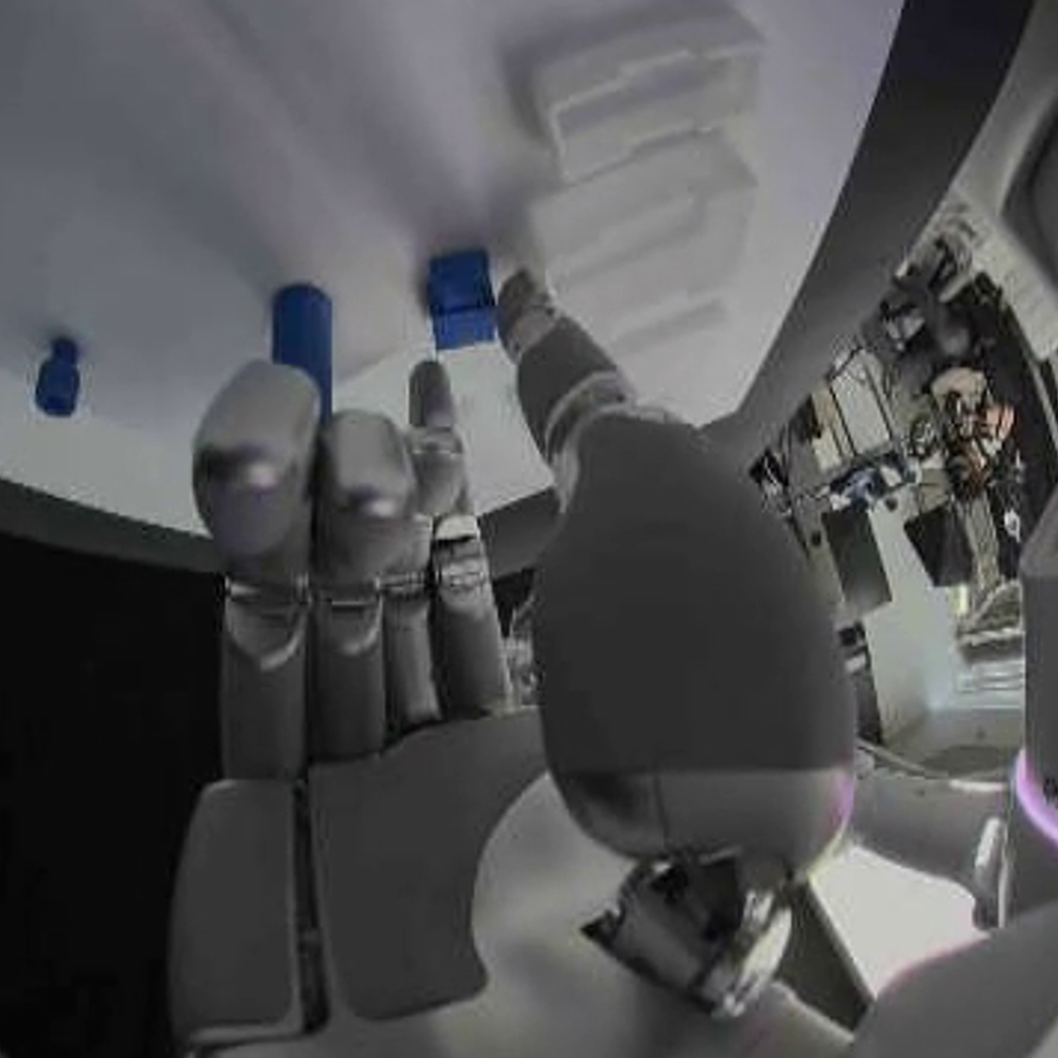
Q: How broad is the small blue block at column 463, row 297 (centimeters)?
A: roughly 1.8 cm
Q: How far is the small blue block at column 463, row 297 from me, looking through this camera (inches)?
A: roughly 4.2 in
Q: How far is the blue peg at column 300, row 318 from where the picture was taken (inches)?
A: roughly 3.6 in
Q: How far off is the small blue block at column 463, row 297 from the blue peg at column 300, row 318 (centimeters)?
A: roughly 4.4 cm
